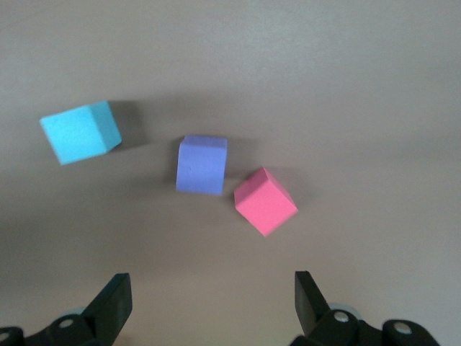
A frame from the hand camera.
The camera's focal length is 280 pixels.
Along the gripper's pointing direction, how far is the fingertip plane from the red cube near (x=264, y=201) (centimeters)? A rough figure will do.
21 cm
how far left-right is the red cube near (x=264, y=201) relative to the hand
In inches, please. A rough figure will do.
Right: 2 in
